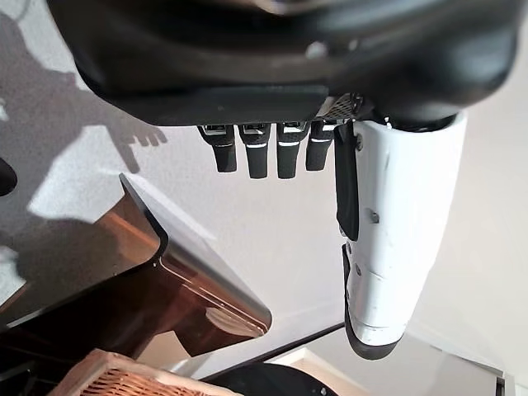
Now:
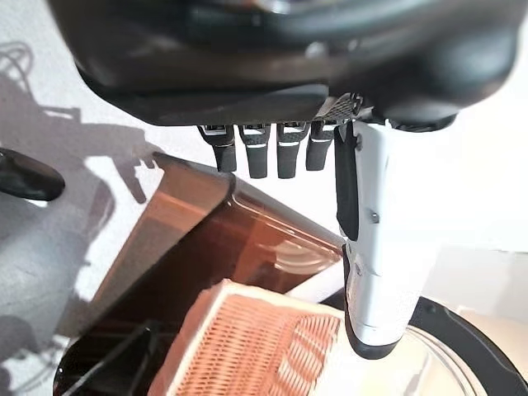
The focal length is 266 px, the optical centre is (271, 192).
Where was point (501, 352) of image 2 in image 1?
out of view
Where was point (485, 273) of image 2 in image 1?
[416, 369]
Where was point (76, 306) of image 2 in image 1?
out of view
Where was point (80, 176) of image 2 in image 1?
[35, 179]
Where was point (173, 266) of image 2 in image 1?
[85, 306]
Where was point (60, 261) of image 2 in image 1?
out of view
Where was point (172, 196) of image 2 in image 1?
[124, 220]
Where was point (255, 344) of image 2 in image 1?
out of view
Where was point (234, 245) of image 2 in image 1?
[154, 301]
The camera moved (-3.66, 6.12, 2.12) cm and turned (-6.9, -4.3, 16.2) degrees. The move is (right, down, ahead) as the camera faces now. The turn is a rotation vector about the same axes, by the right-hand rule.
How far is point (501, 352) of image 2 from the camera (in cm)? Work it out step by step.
Same point in image 1: out of view, so can't triangulate
Depth by eye ≈ 39.0 cm
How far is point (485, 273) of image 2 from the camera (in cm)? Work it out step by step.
Same point in image 1: (416, 369)
Lens distortion: small
With the camera's turn undone = (416, 369) rotated by (6.9, 4.3, -16.2) degrees = (473, 286)
Disparity in y = 286 - 273 = 13 px
Pixels from centre = 286 - 192 = 94 px
Depth = (focal length · move down - pixels from centre · move ahead) / disparity = (266 · 6.12 - 94 · 2.12) / 13 = (1627.92 - 199.28) / 13 = 1428.64 / 13 = 109.9 cm
